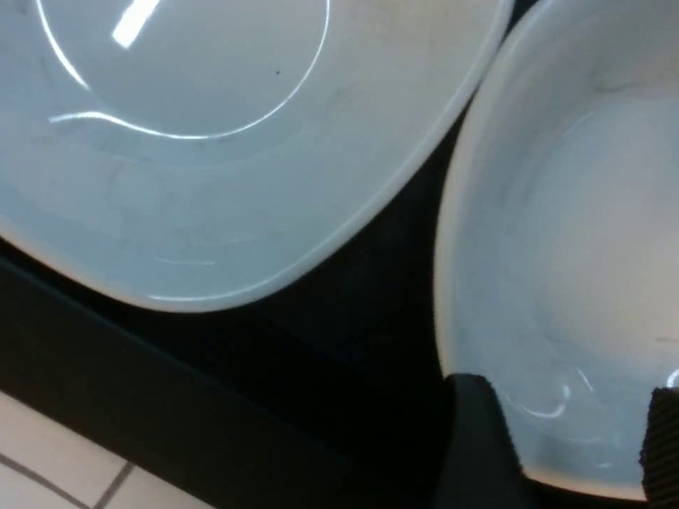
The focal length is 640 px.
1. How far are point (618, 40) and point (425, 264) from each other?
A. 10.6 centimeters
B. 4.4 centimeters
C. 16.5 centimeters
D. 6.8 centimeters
D. 6.8 centimeters
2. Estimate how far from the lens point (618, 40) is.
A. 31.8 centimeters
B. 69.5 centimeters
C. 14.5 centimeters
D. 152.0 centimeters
C. 14.5 centimeters
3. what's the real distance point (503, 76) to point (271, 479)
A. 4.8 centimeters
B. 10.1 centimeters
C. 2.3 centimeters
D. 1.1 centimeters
B. 10.1 centimeters
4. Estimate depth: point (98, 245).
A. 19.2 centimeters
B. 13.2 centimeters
B. 13.2 centimeters
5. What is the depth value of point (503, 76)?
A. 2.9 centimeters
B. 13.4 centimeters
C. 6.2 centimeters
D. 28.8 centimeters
B. 13.4 centimeters
